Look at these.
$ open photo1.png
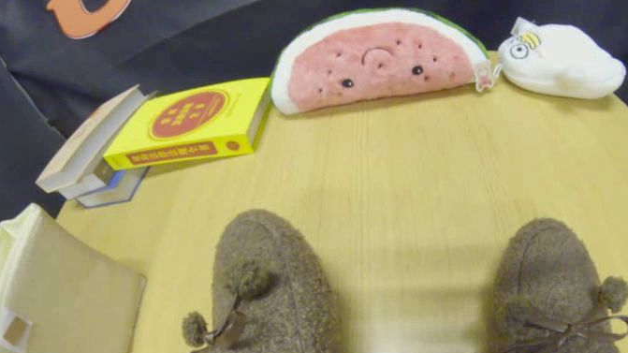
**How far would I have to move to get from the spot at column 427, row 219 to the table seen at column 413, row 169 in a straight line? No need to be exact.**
About 7 cm.

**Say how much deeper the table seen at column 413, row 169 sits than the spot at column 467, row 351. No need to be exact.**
About 15 cm.

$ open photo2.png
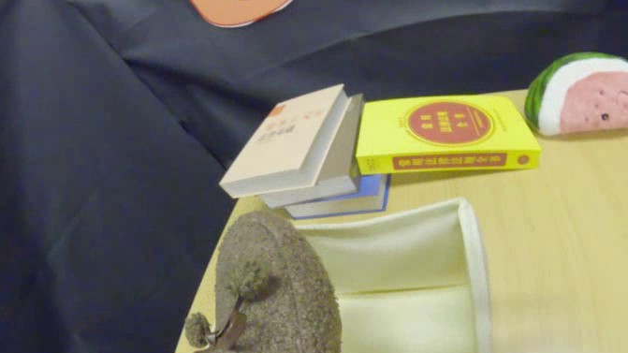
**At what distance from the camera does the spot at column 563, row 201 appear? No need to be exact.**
About 30 cm.

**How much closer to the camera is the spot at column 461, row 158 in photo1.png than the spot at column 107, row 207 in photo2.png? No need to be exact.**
40 cm.

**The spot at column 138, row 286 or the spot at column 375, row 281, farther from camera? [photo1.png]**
The spot at column 138, row 286.

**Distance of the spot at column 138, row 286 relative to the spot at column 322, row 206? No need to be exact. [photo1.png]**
About 24 cm.

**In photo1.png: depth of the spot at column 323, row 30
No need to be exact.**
About 36 cm.

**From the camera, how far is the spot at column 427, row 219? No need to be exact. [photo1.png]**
About 25 cm.

